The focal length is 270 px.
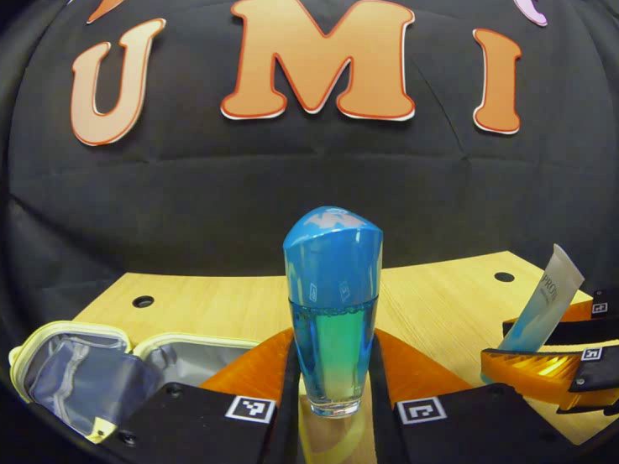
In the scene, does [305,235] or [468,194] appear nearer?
[305,235]

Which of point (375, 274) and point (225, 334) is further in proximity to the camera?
point (225, 334)

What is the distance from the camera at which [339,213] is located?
100 mm

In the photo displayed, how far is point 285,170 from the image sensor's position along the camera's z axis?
1.709 ft

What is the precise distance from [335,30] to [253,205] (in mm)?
442

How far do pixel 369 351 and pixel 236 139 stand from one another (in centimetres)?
48.7

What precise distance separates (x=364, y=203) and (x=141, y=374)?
1.791 feet

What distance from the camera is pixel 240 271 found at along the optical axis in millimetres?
635

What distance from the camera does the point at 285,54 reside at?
0.40 m

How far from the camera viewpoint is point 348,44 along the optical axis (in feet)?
1.28

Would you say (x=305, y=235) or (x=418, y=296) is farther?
(x=418, y=296)

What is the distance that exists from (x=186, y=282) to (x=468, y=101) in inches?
32.55

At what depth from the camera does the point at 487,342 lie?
0.35 m

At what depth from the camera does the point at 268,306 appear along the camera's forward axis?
54.4 cm

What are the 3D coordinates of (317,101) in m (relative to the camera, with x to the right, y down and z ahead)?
(0.009, -0.278, 0.449)

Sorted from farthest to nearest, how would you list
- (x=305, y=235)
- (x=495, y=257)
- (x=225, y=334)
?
(x=495, y=257) > (x=225, y=334) > (x=305, y=235)

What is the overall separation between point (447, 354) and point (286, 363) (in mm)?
368

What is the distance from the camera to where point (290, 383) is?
9.0cm

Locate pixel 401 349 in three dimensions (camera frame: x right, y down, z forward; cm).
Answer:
(4.2, 6.6, 11.4)

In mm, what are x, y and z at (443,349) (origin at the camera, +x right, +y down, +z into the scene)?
(210, 224, 361)

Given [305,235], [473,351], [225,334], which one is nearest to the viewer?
[305,235]

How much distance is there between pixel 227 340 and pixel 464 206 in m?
0.58

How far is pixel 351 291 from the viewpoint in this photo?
9.9 cm
